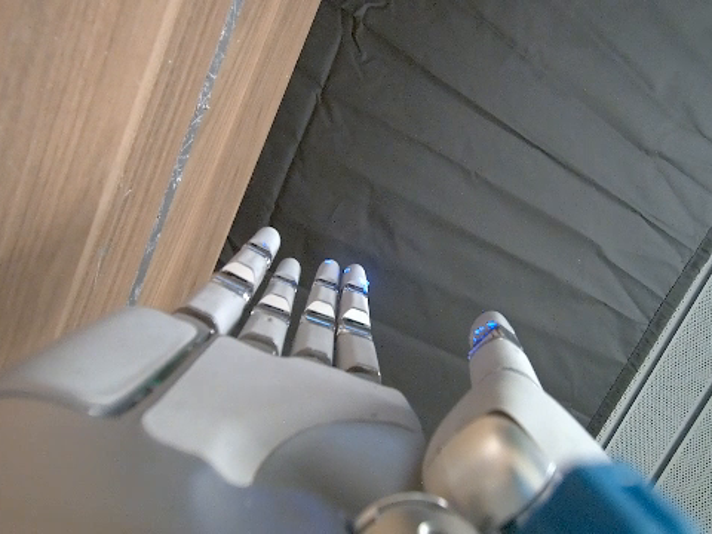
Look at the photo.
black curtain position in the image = (506,149)
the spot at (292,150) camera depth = 0.545 m
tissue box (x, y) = Not visible
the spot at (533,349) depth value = 0.634 m
